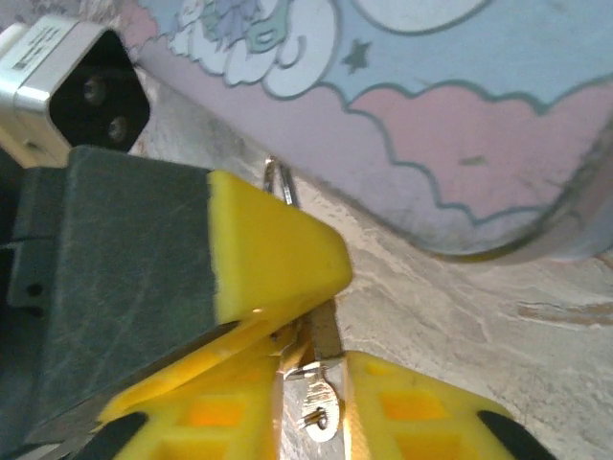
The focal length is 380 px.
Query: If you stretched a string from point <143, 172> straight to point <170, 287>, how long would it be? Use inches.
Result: 1.1
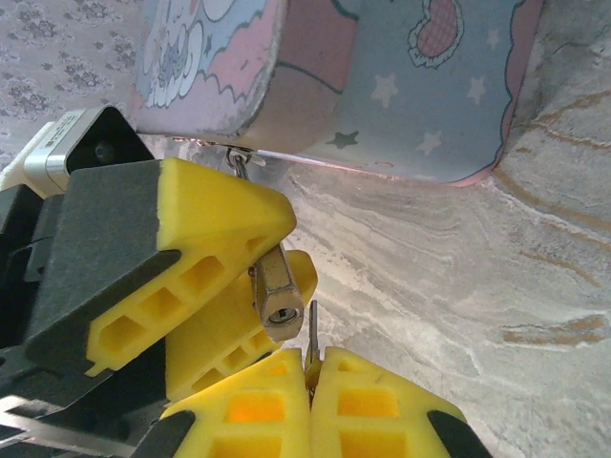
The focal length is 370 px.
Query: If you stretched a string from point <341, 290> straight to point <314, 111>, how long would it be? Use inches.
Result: 3.8
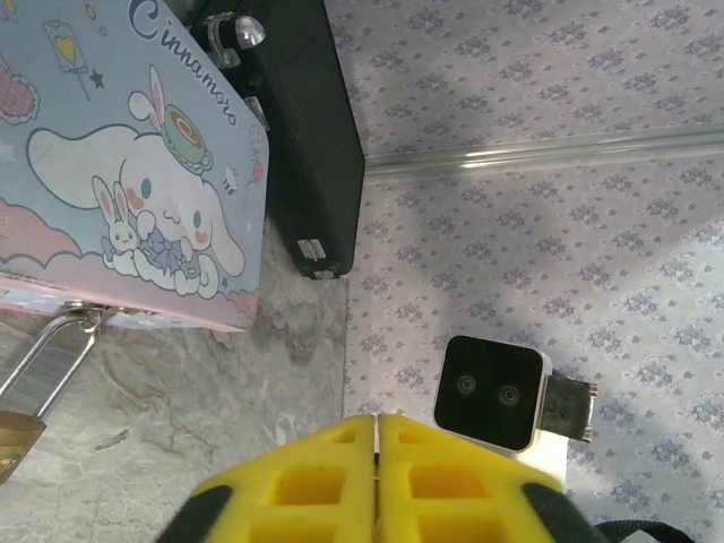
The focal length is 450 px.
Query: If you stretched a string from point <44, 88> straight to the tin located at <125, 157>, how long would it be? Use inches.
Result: 1.3
